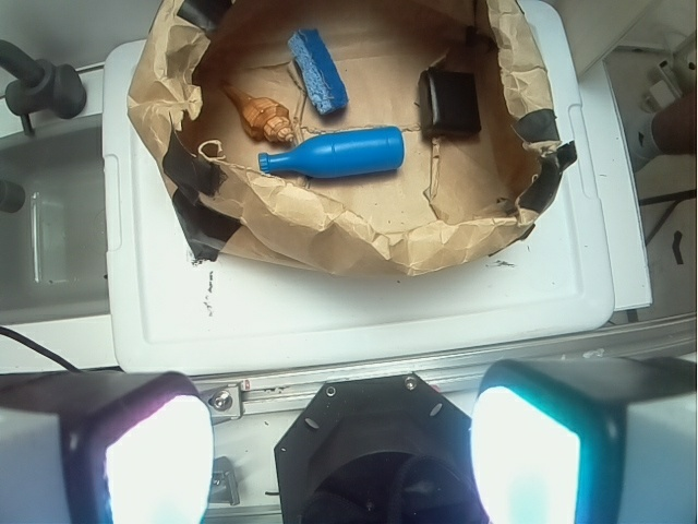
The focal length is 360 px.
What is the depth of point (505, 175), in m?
0.277
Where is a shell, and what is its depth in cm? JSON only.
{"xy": [262, 115], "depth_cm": 27.8}
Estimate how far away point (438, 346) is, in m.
0.288
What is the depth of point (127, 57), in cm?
31.6
